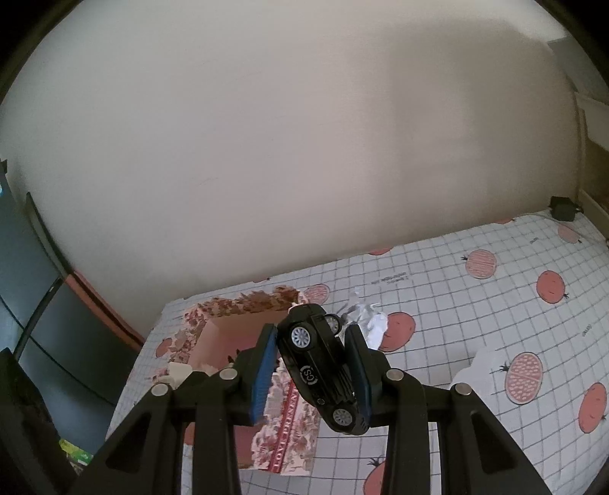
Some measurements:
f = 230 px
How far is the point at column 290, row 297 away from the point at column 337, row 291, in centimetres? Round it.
14 centimetres
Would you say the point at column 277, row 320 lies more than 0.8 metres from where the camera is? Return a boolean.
false
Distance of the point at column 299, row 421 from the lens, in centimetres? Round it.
23 centimetres
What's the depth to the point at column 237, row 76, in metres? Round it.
0.32 metres
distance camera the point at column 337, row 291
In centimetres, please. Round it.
44 centimetres
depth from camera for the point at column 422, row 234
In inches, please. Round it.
19 inches
